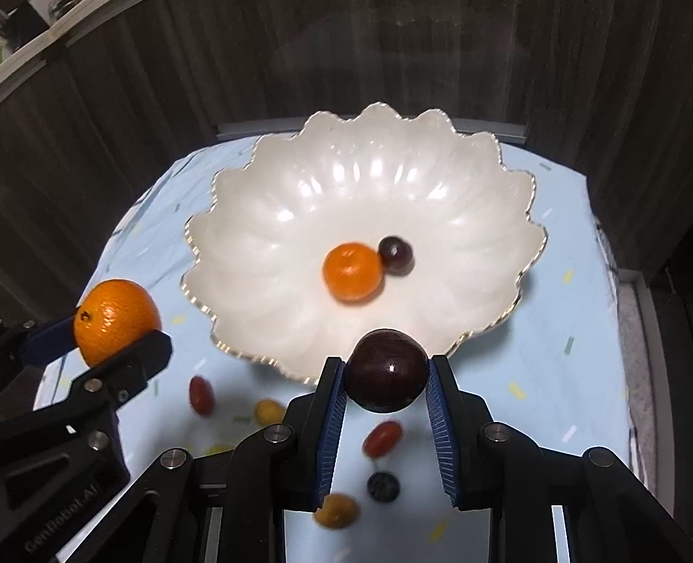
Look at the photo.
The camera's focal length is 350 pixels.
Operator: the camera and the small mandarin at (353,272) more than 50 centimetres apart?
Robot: no
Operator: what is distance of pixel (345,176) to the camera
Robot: 36.1 centimetres
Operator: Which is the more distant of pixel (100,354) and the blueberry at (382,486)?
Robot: the blueberry at (382,486)
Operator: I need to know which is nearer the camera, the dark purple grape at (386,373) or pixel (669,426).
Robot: the dark purple grape at (386,373)
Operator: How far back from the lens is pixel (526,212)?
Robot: 24.3 centimetres
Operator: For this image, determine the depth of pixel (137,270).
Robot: 35.4 centimetres
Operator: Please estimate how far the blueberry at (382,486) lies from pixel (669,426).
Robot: 71.4 centimetres
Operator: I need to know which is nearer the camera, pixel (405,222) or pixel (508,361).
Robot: pixel (508,361)
